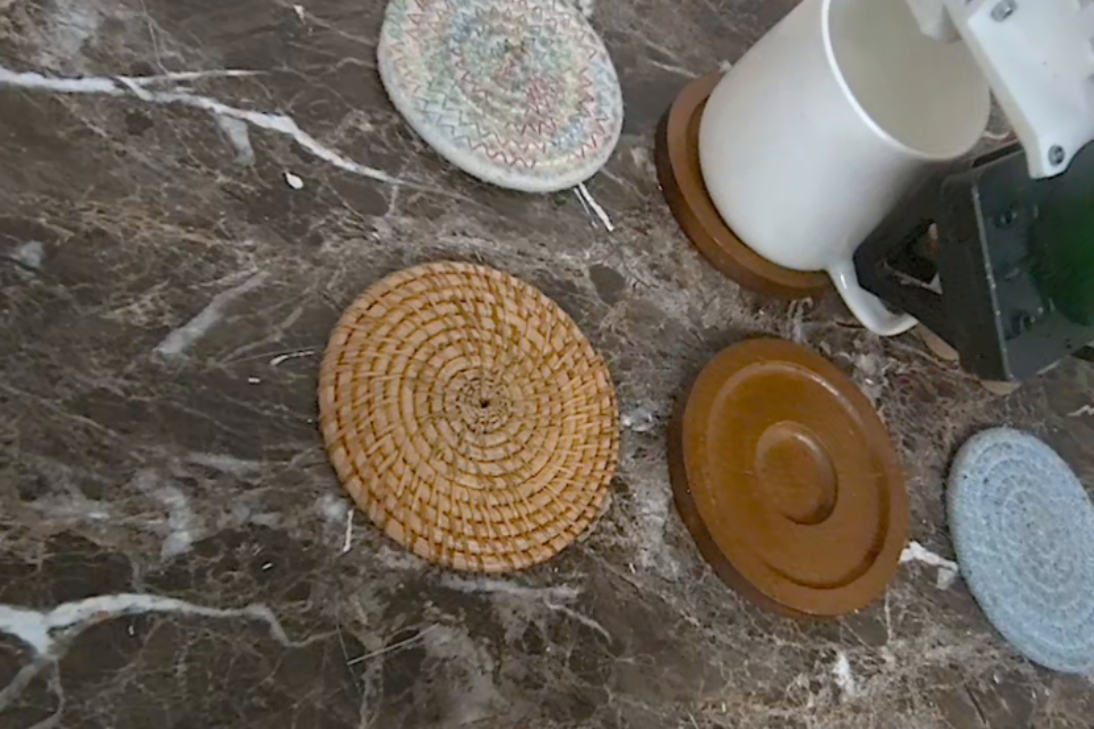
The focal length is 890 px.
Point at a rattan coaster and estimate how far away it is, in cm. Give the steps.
Position in the image: (465, 381)
Edge pixels: (469, 264), (469, 570)
Apparent size = 570 − 264 = 306 px
Real size ≈ 10.4 cm
Distance = focal length × real size / apparent size = 890 × 10.4 / 306 = 30.2 cm
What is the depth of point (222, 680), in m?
0.244
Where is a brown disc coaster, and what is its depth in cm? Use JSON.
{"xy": [790, 491], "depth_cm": 35.5}
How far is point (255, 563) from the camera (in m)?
0.259
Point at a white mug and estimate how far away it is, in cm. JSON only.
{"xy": [852, 106], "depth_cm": 32.1}
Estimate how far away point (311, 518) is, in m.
0.270
